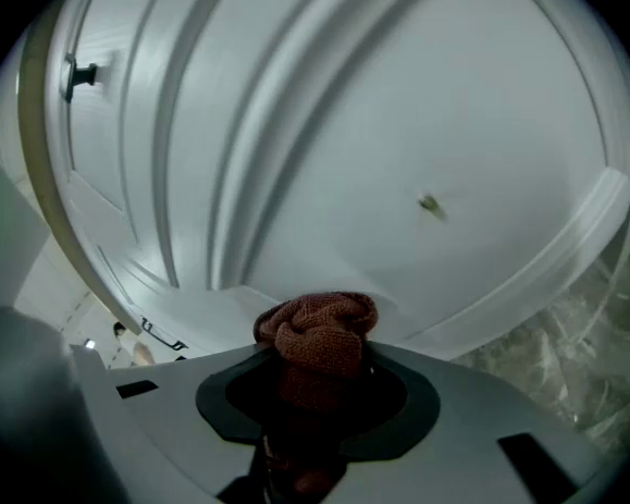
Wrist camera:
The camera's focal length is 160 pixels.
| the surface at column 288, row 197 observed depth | 57 mm. |
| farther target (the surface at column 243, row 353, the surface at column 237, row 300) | The surface at column 237, row 300. |
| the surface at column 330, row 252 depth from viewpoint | 69 mm. |
